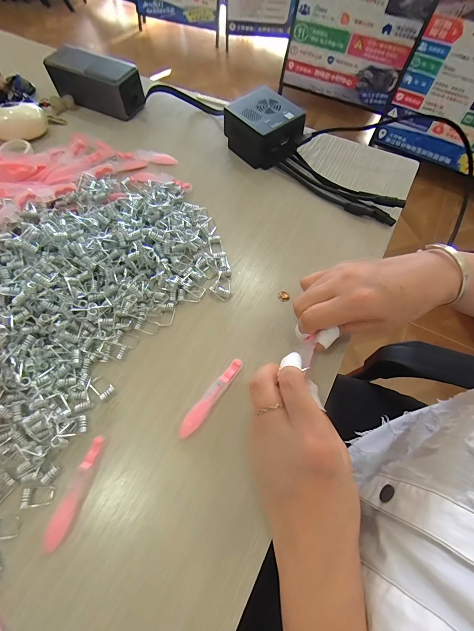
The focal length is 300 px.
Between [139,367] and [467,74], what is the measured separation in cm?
154.1

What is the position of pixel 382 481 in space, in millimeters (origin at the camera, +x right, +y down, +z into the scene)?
(124, 141, 253)

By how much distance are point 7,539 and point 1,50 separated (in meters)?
0.752

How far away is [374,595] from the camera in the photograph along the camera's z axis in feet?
0.624

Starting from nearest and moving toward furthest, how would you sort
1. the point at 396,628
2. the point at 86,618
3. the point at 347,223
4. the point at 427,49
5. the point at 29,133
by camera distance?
the point at 396,628
the point at 86,618
the point at 347,223
the point at 29,133
the point at 427,49

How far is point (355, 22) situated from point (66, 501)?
1.895m

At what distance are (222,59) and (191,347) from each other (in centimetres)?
235.3

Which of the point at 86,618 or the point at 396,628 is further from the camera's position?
the point at 86,618

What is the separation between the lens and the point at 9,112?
397 mm

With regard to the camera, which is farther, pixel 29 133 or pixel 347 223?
pixel 29 133

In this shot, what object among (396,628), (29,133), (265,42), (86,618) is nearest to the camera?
(396,628)

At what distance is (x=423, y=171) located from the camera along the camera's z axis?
4.331ft

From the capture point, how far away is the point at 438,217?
4.299 feet

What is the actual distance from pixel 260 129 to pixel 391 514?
399mm

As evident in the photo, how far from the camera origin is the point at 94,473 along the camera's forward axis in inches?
9.22

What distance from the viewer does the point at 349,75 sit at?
4.668 feet

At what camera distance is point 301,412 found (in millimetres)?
191

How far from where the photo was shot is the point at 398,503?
0.733 feet

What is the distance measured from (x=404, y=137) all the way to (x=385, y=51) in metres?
0.408

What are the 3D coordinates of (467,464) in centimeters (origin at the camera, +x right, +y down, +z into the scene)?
(15.7, 10.1, 20.3)

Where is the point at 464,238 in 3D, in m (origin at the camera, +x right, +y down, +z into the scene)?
(0.989, -0.336, 1.297)

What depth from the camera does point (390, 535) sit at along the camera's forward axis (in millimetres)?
211

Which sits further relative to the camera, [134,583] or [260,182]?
[260,182]
